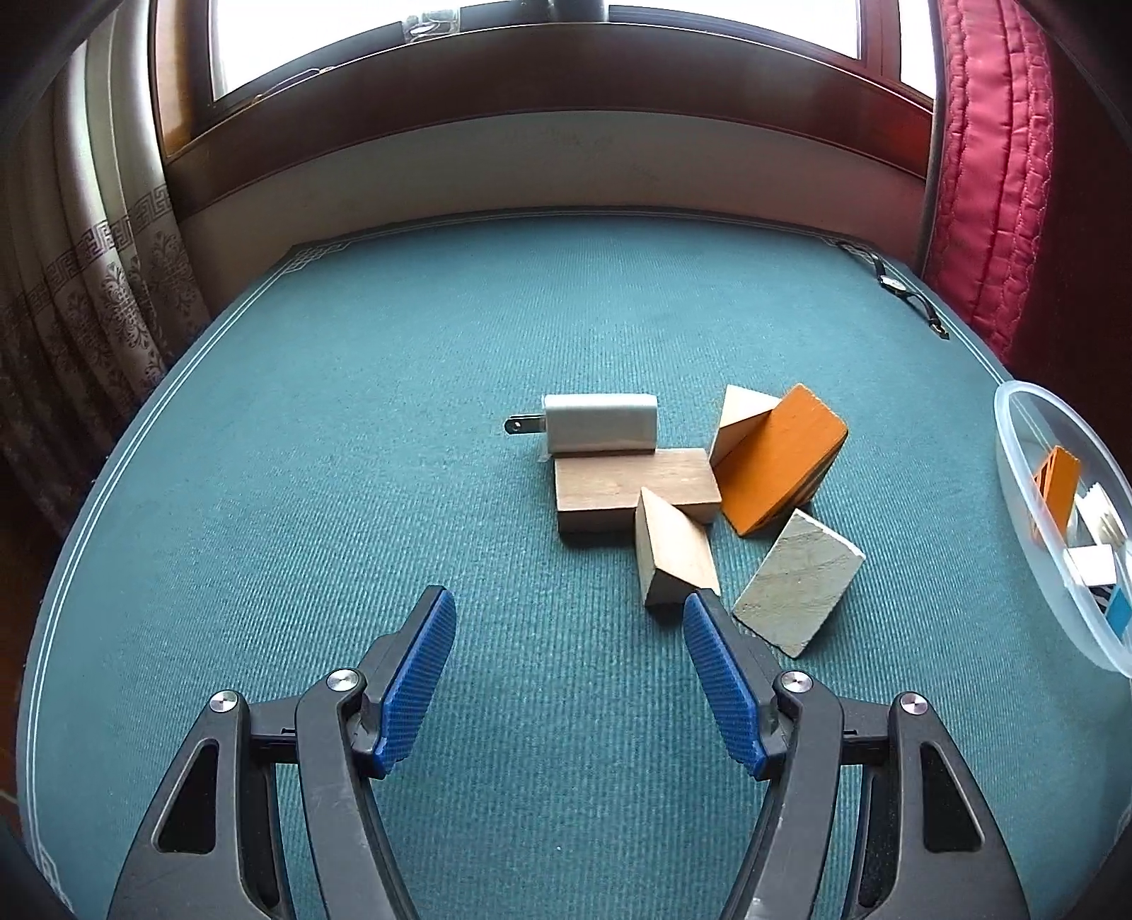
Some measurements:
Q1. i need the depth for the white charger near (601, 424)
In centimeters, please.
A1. 16.0 cm.

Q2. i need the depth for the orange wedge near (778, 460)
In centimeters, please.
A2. 15.2 cm.

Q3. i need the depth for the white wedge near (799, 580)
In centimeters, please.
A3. 12.5 cm.

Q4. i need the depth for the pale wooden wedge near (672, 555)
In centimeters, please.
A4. 12.9 cm.

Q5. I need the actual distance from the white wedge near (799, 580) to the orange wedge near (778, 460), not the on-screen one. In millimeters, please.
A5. 49 mm.

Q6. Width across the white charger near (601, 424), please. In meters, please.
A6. 0.022 m.

